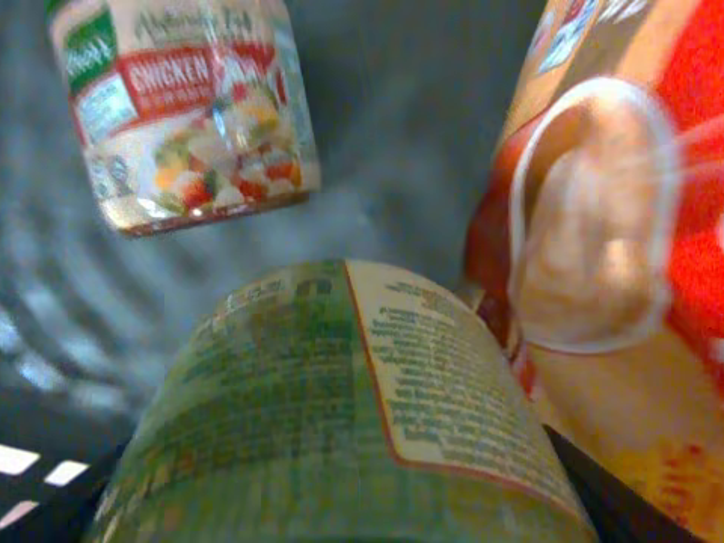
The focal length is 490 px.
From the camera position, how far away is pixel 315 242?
0.19m

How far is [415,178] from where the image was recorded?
190mm

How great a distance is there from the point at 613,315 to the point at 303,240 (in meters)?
0.12

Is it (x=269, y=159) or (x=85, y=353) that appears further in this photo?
(x=85, y=353)

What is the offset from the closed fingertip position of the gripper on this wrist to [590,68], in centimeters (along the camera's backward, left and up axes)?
(-1.6, -5.4, 8.0)

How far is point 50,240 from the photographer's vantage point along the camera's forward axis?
19.9 centimetres

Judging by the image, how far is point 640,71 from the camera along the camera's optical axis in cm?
9.6

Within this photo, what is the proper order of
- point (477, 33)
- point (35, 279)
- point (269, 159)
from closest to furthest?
point (269, 159)
point (477, 33)
point (35, 279)

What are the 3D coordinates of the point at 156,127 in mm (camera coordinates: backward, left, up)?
(-122, 52, 36)

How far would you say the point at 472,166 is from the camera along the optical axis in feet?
0.63

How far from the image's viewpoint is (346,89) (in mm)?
184

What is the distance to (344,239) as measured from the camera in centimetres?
19.3

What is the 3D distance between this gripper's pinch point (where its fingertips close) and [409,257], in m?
0.11

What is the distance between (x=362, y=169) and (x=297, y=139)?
5.5cm

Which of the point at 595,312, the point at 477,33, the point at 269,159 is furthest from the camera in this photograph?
the point at 477,33

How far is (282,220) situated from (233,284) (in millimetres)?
33

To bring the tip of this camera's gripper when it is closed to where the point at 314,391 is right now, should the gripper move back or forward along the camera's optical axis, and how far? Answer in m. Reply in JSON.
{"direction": "back", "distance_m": 0.036}

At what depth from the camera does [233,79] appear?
4.93 inches

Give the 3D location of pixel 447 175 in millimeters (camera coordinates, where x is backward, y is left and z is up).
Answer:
(-191, -33, 37)

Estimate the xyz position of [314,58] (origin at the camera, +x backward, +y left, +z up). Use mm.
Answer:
(-182, 18, 80)

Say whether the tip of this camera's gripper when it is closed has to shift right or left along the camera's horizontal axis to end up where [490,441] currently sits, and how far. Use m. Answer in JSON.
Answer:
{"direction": "right", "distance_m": 0.017}

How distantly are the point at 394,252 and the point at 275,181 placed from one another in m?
0.07

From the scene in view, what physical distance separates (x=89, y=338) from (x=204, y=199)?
0.12 m

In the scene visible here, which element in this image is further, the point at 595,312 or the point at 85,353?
the point at 85,353

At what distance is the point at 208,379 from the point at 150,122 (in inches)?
3.22

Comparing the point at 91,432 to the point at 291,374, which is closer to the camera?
the point at 291,374

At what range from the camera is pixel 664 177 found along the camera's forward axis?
0.09 m
